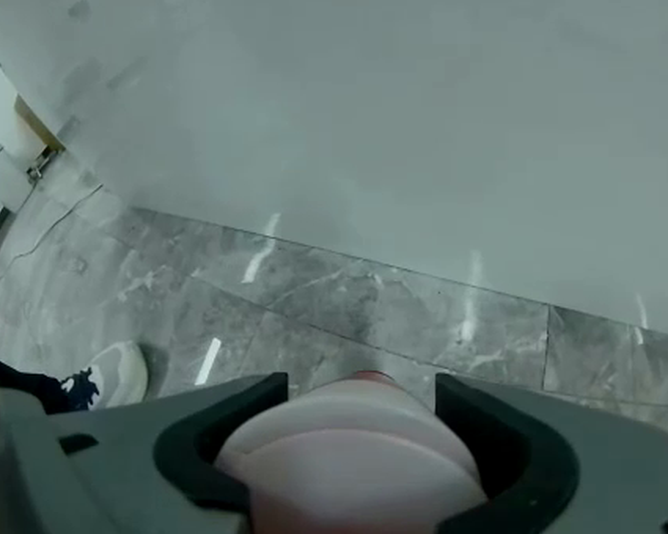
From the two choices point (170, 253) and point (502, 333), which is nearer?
point (502, 333)

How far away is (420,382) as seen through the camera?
0.270 meters

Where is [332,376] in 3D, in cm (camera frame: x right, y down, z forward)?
(-0.4, 14.1, 29.4)

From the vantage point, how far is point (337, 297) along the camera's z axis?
34.1 cm

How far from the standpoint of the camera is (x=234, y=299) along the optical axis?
372mm

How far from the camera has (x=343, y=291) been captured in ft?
1.126

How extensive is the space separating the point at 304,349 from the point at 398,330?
13.0 cm

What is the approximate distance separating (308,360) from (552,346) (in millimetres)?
344

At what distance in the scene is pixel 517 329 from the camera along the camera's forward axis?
0.269 m

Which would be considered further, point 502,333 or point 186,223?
point 186,223

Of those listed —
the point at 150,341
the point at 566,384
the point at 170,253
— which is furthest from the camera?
the point at 170,253

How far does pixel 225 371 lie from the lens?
322mm

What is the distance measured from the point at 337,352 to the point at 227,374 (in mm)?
165

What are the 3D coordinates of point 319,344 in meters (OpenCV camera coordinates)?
(-0.020, 0.106, 0.316)

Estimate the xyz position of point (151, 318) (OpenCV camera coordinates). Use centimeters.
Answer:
(-33.9, 9.5, 38.8)

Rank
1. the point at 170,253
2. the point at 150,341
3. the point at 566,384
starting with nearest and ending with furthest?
the point at 566,384 < the point at 150,341 < the point at 170,253

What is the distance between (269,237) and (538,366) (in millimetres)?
460

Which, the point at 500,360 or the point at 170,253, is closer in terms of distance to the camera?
the point at 500,360

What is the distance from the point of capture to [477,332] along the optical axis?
28.1 cm

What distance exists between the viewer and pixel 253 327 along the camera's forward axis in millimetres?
345

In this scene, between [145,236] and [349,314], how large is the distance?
0.515 m

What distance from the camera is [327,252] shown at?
37.5cm

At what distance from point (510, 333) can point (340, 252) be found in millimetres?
272
